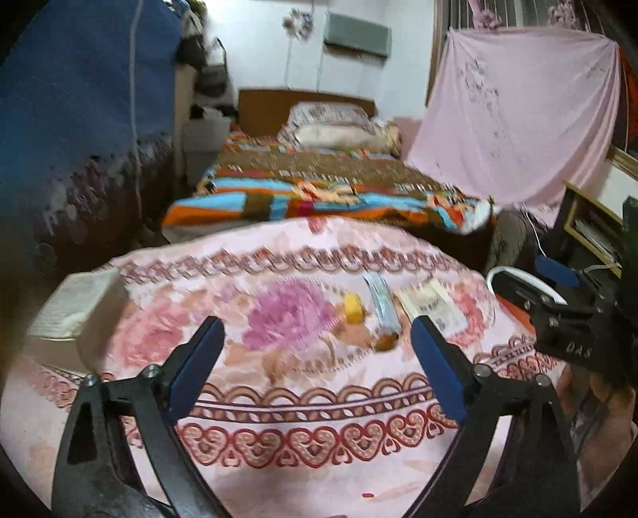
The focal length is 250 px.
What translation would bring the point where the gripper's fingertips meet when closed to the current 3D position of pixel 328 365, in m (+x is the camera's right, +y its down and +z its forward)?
(0.010, 0.045, 0.032)

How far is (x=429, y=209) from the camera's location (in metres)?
0.76

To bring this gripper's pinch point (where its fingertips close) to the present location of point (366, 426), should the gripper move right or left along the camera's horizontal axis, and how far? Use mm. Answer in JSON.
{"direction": "right", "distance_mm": 33}

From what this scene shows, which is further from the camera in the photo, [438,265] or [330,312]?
[438,265]

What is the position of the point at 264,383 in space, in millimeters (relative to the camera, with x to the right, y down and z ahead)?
(-33, 85, 142)

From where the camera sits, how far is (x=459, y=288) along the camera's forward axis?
0.25 m

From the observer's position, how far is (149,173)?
1.05 m

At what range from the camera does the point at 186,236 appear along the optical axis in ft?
1.71

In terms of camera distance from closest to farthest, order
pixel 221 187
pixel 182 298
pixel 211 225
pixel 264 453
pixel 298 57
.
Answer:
pixel 264 453, pixel 182 298, pixel 211 225, pixel 221 187, pixel 298 57

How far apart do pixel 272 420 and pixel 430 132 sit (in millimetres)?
1923

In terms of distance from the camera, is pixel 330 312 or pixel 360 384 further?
pixel 330 312

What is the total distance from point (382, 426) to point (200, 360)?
119 millimetres

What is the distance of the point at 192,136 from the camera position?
1.72m

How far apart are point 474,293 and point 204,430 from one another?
0.958 feet

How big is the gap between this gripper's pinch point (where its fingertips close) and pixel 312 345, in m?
0.06

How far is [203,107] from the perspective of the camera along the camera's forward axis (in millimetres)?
1739

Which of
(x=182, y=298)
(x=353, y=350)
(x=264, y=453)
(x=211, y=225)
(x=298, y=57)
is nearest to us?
(x=264, y=453)

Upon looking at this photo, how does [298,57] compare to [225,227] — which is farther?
[298,57]

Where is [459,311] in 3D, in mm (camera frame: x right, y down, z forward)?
(148, 59, 215)

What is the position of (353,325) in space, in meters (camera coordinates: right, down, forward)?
(0.033, 0.060, 0.199)

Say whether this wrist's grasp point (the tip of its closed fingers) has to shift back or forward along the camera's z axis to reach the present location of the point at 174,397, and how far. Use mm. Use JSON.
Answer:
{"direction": "back", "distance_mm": 71}

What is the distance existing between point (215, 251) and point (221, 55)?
8.302ft

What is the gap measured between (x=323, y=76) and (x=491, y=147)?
183.4cm

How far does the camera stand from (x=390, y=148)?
1.99m

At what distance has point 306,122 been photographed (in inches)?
73.83

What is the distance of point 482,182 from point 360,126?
3.827 ft

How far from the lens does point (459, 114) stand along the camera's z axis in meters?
1.23
